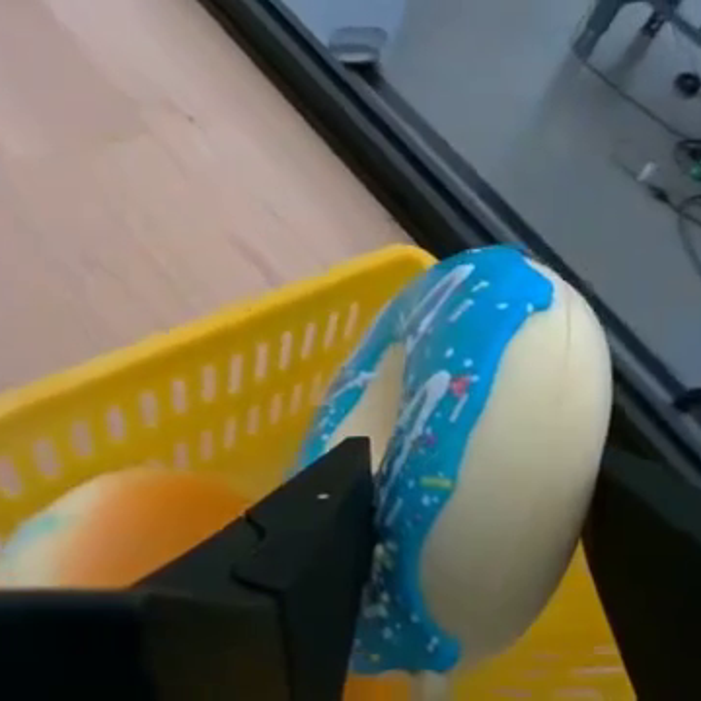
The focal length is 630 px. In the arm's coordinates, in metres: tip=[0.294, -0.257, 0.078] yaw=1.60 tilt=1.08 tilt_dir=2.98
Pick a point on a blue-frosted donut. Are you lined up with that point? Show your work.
Blue-frosted donut: at (478, 458)
Where the gripper would land, going straight down: (471, 461)
Gap right in the picture ≈ -0.009 m
Gap up in the picture ≈ -0.014 m
Picture right, in the arm's axes = (cos(yaw), sin(yaw)) = (cos(1.60), sin(1.60)) = (-0.029, 1.000)
Picture up, in the arm's axes = (-sin(yaw), cos(yaw)) = (-1.000, -0.029)
Move = gap right × picture right + gap up × picture up = -0.009 × (-0.029, 1.000) + (-0.014) × (-1.000, -0.029) = (0.014, -0.009) m
Target = tip + move = (0.294, -0.257) + (0.014, -0.009) = (0.308, -0.266) m
Length of the move = √(0.014² + (-0.009)²) = 0.017 m
Lined up (within 0.02 m)? 0.017 < 0.02, so yes
